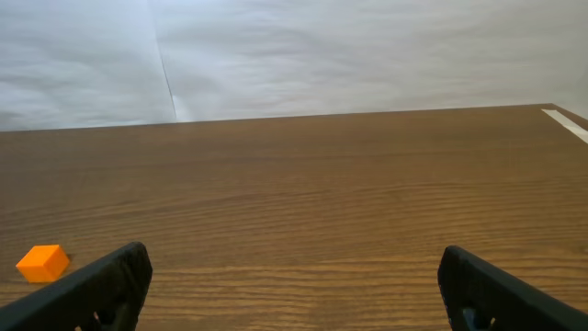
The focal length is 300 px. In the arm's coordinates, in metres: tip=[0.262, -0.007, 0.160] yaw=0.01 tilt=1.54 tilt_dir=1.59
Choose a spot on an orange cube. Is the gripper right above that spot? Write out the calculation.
Orange cube: pixel (42, 263)
Spot straight below the gripper: below the image
Gap right in the image ≈ -0.261 m
Gap up in the image ≈ 0.134 m
Image right, in the arm's axes = (cos(yaw), sin(yaw)) = (cos(0.01), sin(0.01)) = (1.000, 0.010)
Image up, in the arm's axes = (-sin(yaw), cos(yaw)) = (-0.010, 1.000)
Move = gap right × image right + gap up × image up = -0.261 × (1.000, 0.010) + 0.134 × (-0.010, 1.000) = (-0.262, 0.131) m
Goal = tip + move = (0.262, -0.007) + (-0.262, 0.131) = (0.000, 0.124) m
Length of the move = √((-0.262)² + 0.131²) = 0.293 m
Lined up (within 0.02 m)? 0.293 ≥ 0.02, so no
